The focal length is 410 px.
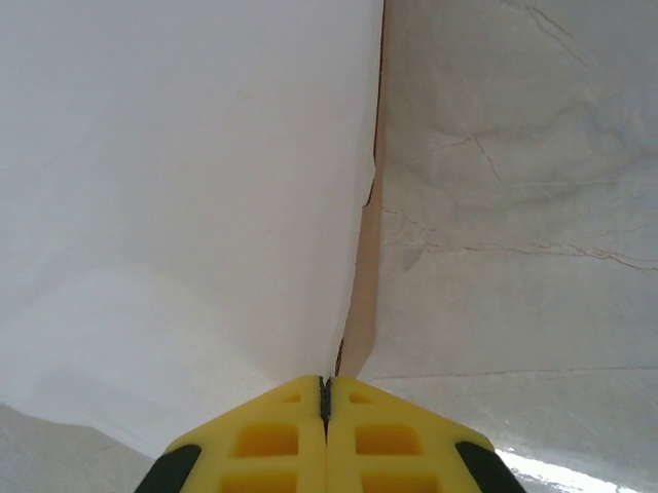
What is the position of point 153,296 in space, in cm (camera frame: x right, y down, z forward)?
(-8.3, 2.4, 19.6)

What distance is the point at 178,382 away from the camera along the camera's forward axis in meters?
0.202

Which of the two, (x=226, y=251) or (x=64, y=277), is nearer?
(x=226, y=251)

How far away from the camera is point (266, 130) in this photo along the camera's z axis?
0.161 meters

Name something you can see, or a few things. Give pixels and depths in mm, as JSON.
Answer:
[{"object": "white paper sheet", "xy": [185, 205], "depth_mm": 180}]

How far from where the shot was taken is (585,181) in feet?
0.418

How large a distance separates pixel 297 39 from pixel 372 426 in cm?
13.5

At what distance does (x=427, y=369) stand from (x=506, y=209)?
0.067 m

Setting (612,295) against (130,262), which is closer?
(612,295)

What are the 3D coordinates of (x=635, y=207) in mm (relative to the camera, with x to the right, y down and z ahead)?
(97, -12, 124)

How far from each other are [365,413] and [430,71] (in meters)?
0.115

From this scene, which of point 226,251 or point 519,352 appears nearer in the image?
point 519,352

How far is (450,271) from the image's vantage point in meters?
0.147

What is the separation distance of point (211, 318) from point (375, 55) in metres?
0.131

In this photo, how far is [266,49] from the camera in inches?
6.02

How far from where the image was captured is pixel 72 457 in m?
0.243

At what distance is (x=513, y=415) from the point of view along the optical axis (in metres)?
0.148

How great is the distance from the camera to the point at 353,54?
0.144 meters
